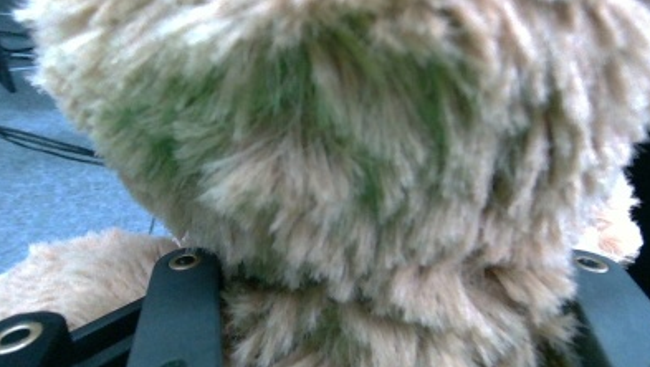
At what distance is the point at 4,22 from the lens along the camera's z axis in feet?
5.376

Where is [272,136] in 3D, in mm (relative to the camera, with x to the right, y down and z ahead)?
(-8, -7, 57)

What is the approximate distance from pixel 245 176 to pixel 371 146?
20mm

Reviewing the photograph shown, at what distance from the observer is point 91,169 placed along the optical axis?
1280mm

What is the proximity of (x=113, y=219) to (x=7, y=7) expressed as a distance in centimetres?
130.9

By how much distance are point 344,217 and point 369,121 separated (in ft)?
0.052

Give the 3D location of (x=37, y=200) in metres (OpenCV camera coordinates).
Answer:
(-0.901, 0.054, 1.134)

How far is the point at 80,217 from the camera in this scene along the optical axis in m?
1.129

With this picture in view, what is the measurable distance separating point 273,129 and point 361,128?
1.4 centimetres

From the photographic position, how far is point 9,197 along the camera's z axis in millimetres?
1115

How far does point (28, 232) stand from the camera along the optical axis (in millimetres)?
1048

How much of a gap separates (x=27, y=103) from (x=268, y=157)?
71.70 inches

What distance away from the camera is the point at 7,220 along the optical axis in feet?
3.480

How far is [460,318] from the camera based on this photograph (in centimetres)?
6.0

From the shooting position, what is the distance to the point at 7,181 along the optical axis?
1159mm

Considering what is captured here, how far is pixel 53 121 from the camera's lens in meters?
1.389

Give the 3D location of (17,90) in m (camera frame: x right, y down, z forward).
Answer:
(-1.235, -0.376, 1.456)
